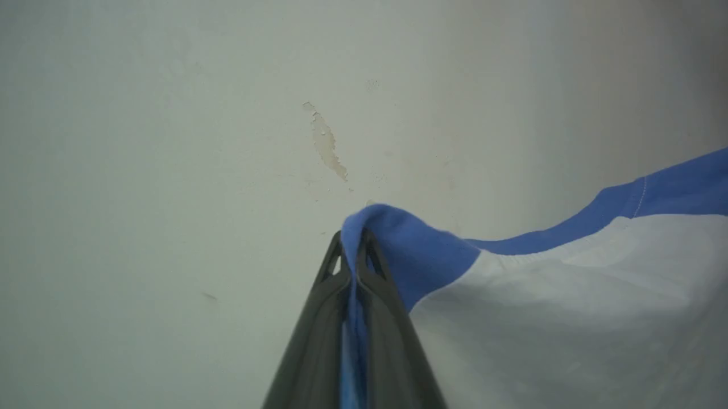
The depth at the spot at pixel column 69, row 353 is twenty-four centimetres.
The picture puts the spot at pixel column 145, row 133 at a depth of twenty-eight centimetres.
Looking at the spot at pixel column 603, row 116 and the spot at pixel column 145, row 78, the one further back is the spot at pixel column 603, row 116.
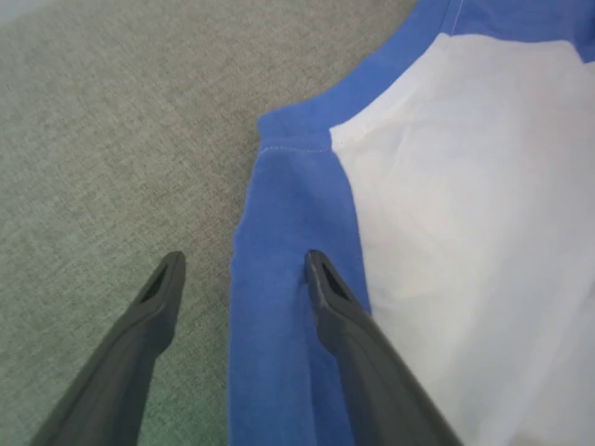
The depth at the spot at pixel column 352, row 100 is fifteen centimetres.
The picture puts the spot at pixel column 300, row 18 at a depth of seventeen centimetres.
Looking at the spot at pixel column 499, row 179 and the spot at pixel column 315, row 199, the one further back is the spot at pixel column 499, row 179.
